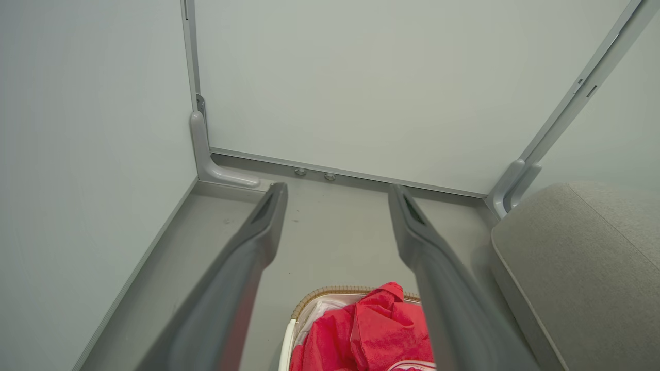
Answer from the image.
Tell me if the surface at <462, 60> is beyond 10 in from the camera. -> Yes
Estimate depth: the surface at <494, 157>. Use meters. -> 0.765 m, roughly.
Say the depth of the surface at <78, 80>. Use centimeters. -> The depth is 25.2 cm.
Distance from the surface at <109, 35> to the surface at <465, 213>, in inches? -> About 38.8 in apart.
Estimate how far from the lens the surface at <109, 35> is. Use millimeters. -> Maybe 280 mm.
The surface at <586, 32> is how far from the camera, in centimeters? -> I'd estimate 55.3 cm.
